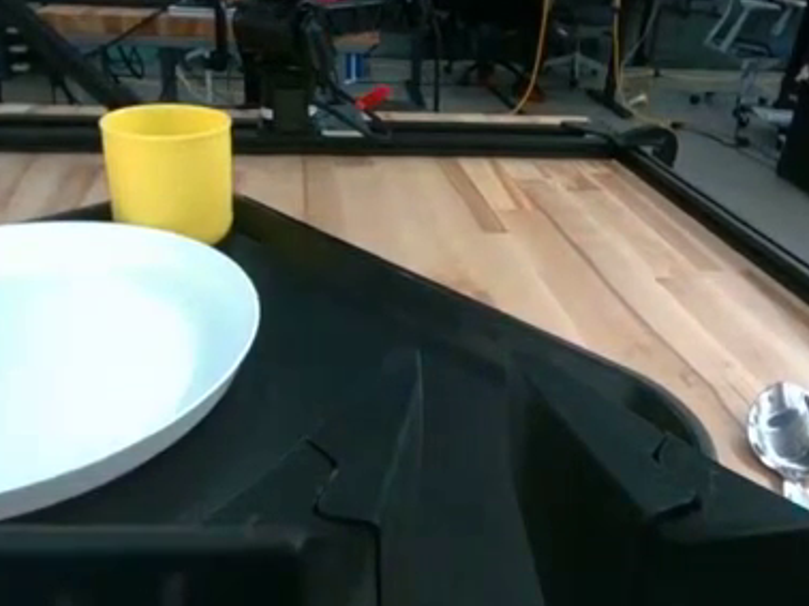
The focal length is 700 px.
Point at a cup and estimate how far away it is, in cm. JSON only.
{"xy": [165, 140], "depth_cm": 45.6}
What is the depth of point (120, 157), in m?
0.467
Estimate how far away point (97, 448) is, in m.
0.313
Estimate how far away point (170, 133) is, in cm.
51.3
